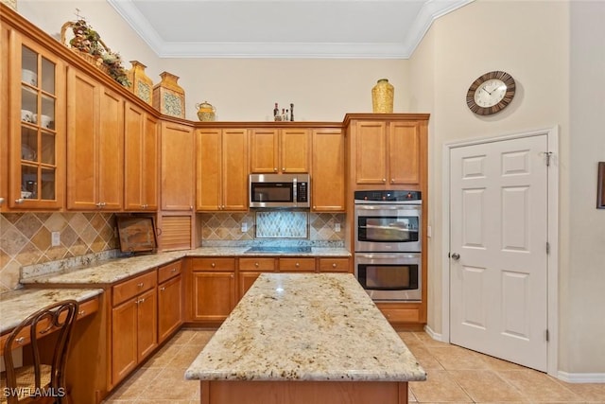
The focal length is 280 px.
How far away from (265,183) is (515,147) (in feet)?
8.69

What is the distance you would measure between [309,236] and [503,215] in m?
2.22

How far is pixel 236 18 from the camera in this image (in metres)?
3.34

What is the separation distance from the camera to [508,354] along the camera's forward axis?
2.63 m

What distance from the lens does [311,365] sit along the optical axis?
0.91m

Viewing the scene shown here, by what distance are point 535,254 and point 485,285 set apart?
0.53 m

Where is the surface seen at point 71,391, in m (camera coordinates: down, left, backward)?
(1.38, 1.69, -2.02)

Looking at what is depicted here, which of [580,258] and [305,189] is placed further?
[305,189]

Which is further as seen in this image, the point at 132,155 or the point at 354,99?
the point at 354,99

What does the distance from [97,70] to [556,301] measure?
4.30 m

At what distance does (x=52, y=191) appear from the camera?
192cm

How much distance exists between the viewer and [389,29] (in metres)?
3.56

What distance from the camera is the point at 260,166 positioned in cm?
361

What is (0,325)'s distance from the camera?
138cm

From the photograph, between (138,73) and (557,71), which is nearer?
(557,71)

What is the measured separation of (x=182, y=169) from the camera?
3.48 m

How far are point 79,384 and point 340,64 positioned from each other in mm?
4369

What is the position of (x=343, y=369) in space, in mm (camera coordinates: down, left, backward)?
(539, -132, -893)

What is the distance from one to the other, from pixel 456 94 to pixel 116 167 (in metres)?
3.48

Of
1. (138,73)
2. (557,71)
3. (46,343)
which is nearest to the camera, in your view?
(46,343)

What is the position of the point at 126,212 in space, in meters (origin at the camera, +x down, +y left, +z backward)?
(0.11, 1.81, -2.84)

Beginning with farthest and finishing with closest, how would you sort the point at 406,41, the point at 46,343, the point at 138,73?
the point at 406,41 → the point at 138,73 → the point at 46,343

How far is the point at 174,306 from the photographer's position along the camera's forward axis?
3.05 metres
